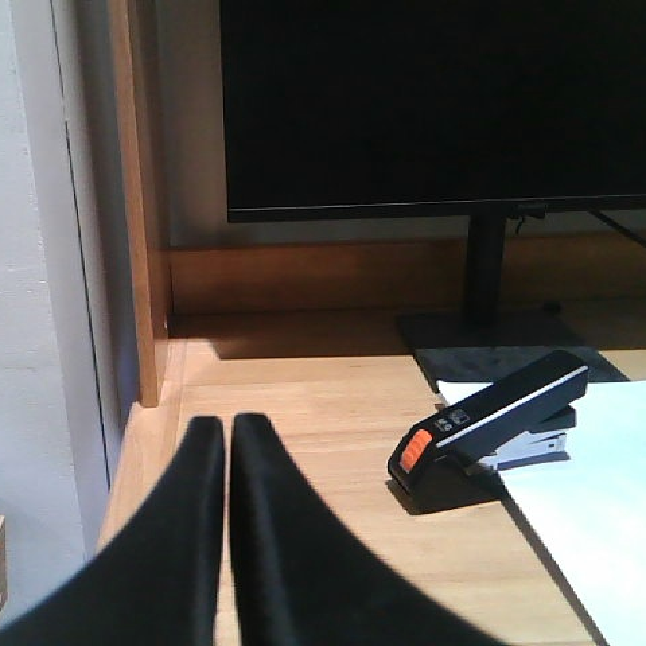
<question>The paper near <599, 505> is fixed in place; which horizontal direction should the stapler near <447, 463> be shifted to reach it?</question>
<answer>Right</answer>
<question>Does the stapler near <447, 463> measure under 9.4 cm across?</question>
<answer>Yes</answer>
